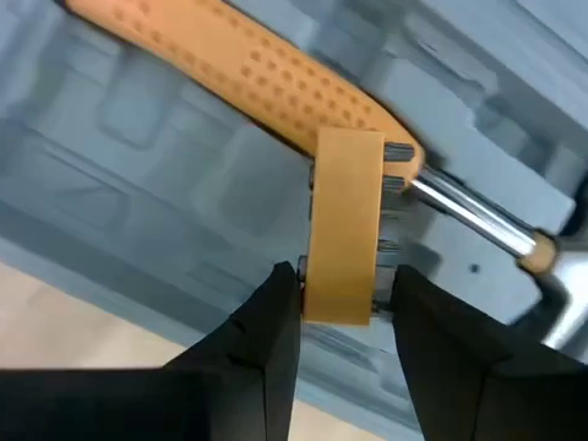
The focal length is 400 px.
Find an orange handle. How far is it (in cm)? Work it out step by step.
Pixel: (214, 43)
Endpoints: (231, 103), (273, 34)
Size in pixels = sqrt((273 - 231)^2 + (103 - 34)^2) = 81 px
Actual size ≈ 2.1 cm
Depth = focal length * actual size / size in pixels = 400 * 2.1 / 81 = 10.4 cm
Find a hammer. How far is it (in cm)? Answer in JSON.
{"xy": [569, 262], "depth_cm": 13.1}
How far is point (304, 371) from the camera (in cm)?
11.9
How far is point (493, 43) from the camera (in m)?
0.11
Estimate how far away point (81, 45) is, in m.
0.10
